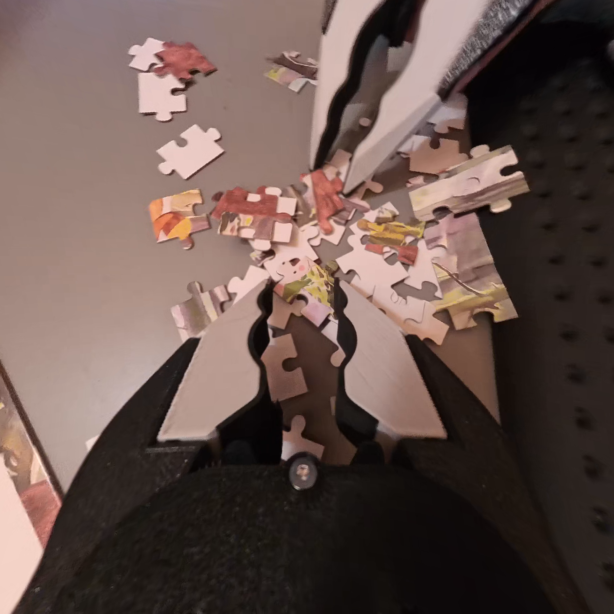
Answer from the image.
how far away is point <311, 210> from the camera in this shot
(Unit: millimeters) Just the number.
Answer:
171
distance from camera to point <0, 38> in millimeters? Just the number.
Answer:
199
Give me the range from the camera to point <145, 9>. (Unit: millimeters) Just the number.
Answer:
209
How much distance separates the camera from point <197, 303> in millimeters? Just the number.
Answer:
155
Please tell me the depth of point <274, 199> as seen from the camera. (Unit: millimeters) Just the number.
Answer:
170
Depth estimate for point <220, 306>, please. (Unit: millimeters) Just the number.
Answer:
155
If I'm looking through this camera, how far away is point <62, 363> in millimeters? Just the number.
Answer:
146
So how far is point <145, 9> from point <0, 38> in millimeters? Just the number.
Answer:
112
